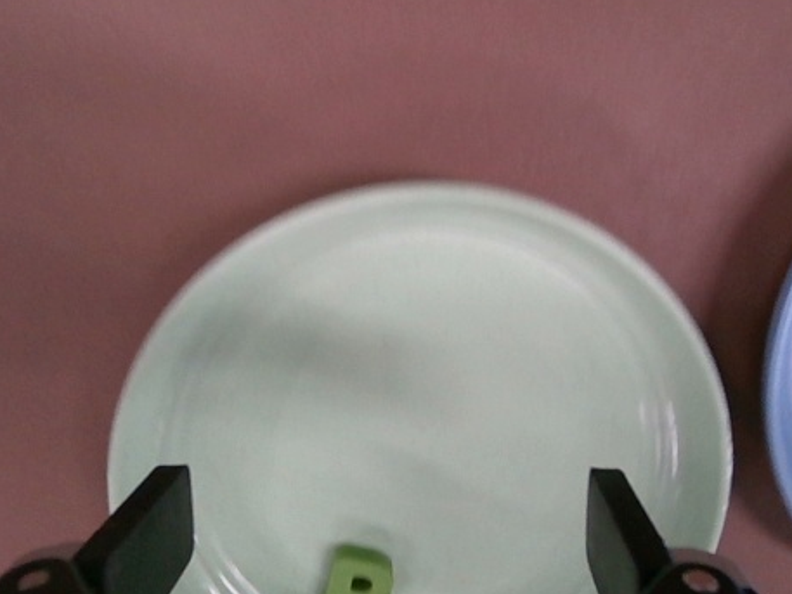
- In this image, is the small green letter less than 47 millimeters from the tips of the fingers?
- Nope
